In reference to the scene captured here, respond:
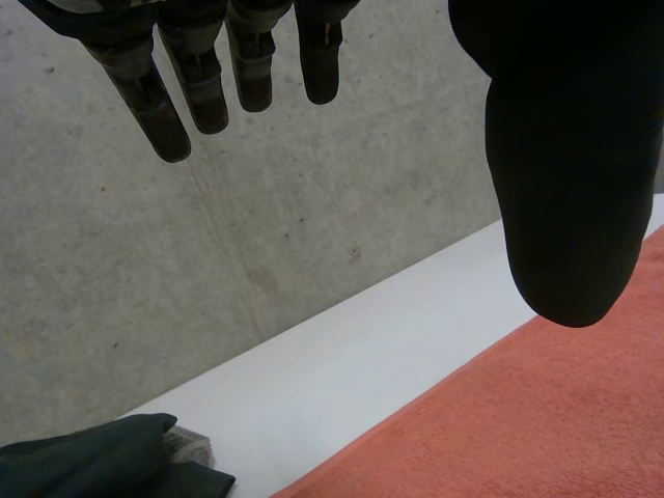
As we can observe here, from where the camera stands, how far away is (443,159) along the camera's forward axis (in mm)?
854

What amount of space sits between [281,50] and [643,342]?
2.145ft

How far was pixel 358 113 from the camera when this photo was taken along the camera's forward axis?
0.763 meters

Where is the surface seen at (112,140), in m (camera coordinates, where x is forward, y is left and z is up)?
(0.588, 0.320, 0.163)

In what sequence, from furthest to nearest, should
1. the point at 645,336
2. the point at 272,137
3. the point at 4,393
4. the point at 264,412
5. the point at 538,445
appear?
the point at 272,137, the point at 4,393, the point at 264,412, the point at 645,336, the point at 538,445

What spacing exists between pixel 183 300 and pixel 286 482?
1.257ft

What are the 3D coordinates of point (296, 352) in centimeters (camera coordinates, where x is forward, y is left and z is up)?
(58.6, 5.3, -14.4)

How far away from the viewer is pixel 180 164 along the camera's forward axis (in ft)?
2.063

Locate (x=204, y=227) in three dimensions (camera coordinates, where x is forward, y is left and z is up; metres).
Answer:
(0.648, 0.204, 0.039)

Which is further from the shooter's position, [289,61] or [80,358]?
[289,61]

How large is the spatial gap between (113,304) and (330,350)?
12.82 inches

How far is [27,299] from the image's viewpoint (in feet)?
1.797

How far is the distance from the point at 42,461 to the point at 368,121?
68.7 centimetres

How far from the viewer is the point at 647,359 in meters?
0.316

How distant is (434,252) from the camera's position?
848mm

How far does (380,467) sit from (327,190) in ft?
1.692

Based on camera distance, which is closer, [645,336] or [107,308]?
[645,336]

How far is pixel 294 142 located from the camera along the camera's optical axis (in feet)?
2.327

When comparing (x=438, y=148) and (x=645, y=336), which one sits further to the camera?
(x=438, y=148)

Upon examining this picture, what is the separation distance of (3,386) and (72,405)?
0.281ft

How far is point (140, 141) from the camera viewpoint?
60.4 centimetres

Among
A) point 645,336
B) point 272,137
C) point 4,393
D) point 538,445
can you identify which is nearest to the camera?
point 538,445

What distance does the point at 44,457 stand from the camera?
0.273 m
